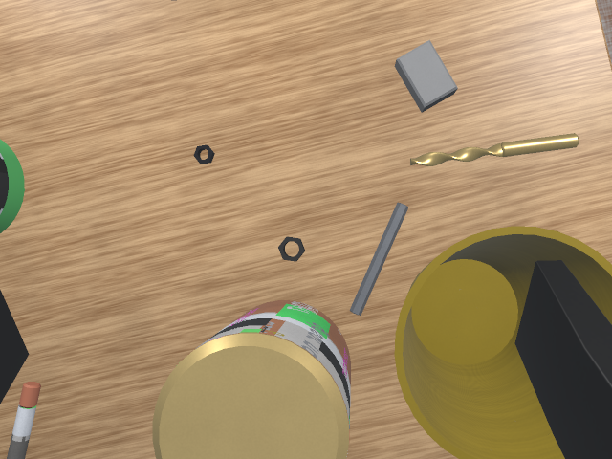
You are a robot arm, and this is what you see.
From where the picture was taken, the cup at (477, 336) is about 0.298 m away.
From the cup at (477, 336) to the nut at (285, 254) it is 0.114 m.
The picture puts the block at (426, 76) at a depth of 0.291 m.
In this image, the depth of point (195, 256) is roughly 0.316 m.
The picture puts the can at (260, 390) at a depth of 0.201 m.
